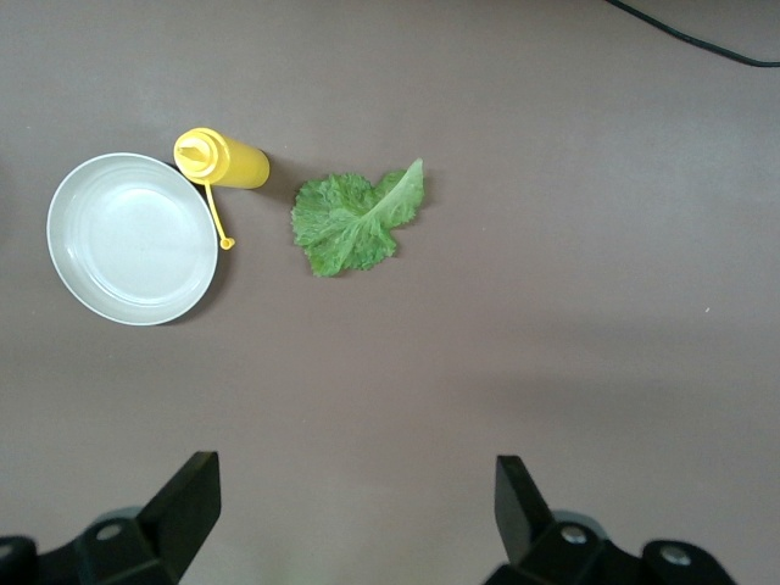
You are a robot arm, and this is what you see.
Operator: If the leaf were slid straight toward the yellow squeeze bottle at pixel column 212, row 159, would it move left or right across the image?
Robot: Left
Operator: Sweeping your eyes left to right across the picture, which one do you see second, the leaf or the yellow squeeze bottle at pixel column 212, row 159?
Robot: The leaf
